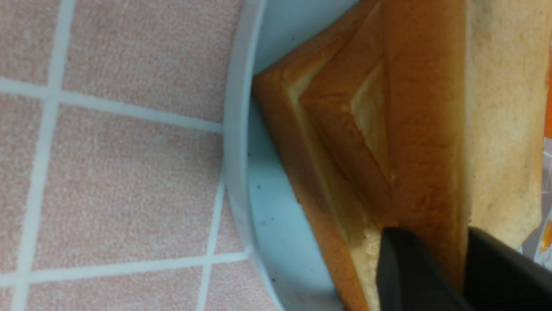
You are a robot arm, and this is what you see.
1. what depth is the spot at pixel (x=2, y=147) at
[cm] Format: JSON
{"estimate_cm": 7.7}
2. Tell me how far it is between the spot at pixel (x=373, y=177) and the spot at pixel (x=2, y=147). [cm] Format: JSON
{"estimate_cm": 8.6}
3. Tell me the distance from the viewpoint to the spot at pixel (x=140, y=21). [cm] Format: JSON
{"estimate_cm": 9.3}
